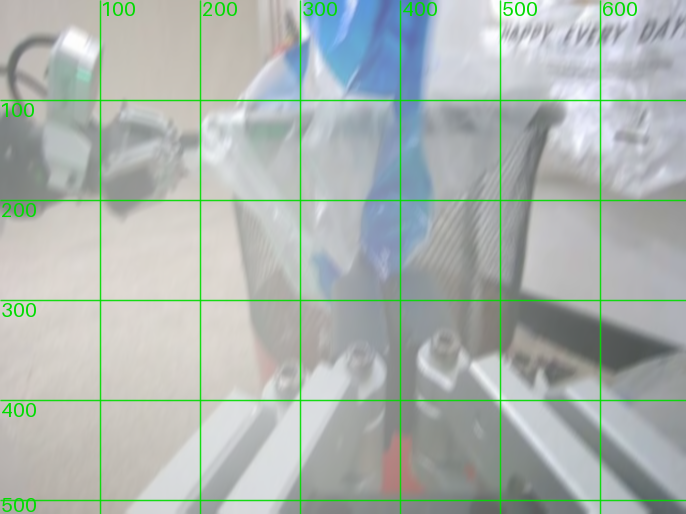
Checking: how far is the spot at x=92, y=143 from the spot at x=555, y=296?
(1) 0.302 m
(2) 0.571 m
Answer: 2
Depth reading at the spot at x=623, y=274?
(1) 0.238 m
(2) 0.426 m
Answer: 2
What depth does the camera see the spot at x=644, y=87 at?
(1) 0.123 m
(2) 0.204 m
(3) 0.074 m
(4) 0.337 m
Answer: 4
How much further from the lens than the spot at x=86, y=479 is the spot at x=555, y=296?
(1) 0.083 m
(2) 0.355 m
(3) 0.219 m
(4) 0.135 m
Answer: 4
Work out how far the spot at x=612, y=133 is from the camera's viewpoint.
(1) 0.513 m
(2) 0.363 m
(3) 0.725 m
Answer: 2
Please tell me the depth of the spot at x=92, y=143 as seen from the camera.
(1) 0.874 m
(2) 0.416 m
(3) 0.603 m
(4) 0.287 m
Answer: 4
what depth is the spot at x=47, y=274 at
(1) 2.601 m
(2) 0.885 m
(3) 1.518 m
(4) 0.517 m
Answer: 2
